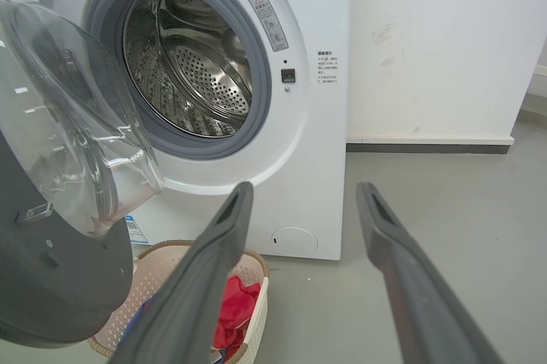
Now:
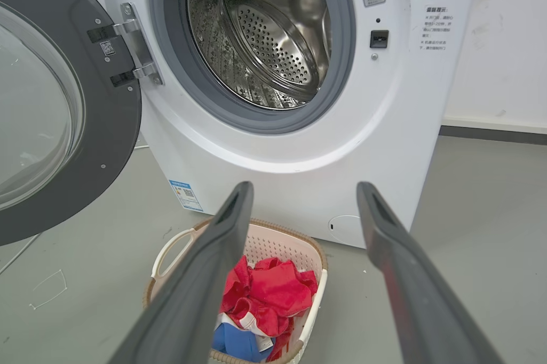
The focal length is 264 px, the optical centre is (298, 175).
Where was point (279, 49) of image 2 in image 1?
[217, 84]
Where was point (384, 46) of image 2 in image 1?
[293, 81]
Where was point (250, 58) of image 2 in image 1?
[190, 93]
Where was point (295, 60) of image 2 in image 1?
[233, 93]
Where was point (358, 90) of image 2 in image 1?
[278, 117]
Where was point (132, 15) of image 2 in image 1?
[69, 59]
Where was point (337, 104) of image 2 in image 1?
[263, 129]
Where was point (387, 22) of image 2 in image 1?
[292, 62]
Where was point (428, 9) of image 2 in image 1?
[318, 53]
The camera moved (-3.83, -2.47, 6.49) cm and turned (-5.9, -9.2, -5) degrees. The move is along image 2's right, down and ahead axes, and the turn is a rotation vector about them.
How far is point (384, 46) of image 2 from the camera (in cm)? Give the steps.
Match in image 1: (293, 81)
Lens distortion: small
Without the rotation = (293, 81) rotated by (5.9, 9.2, 5) degrees = (346, 49)
Disparity in x = 346 − 384 = -38 px
Pixels from centre = 346 − 298 = 48 px
Depth = (focal length × move right − pixels from centre × move ahead) / disparity = (264 × (-3.83) − 48 × 6.49) / (-38) = (-1011.12 − 311.52) / (-38) = -1322.64 / (-38) = 34.8 cm
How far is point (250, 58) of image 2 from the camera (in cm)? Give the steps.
Match in image 1: (190, 93)
Lens distortion: small
Without the rotation = (190, 93) rotated by (5.9, 9.2, 5) degrees = (242, 60)
Disparity in x = 242 − 250 = -8 px, too small to triangulate
Depth by eye ≈ 80.5 cm
